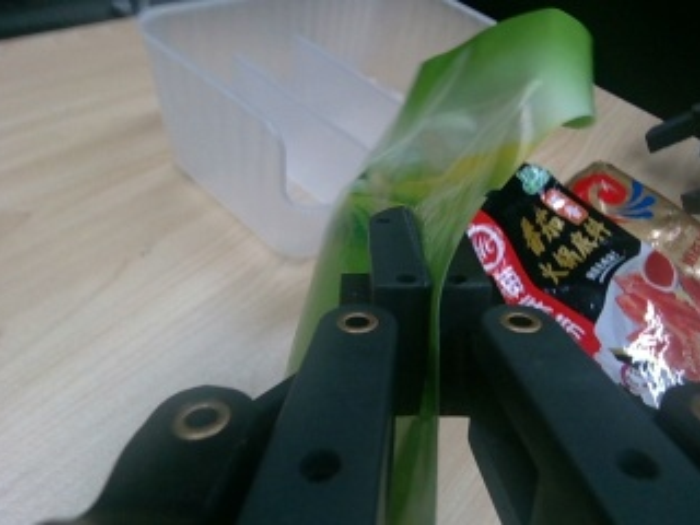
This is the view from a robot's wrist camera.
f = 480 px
- How far is pixel 222,90 from where the picture was taken (centimeters)? No need to be exact. Leave out the unit.
= 23
- What's the depth of pixel 121,230 in this frame (centimeters)? No need to be exact. Leave out the unit.
= 28
- I need to know: is pixel 64,222 over 42 cm from the camera? Reply YES or NO.
= NO
- What's the length of the vector from pixel 587,278 to pixel 276,309 (centimeters)? No need to be exact. Leave out the unit.
= 19
- Judging from the image, how far is pixel 64,222 from pixel 121,230 (centimeters)? No need to be exact. Leave out the unit.
= 3
- What's the depth to pixel 587,278 (centimeters)? No need to be exact. Leave out the unit.
= 28
- From the camera, how far is pixel 106,189 (centimeters)? No need to be exact. Leave out the unit.
= 30
- How far into the scene is pixel 276,309, counting from the camera (centimeters)? No need to be exact. Leave out the unit.
= 26
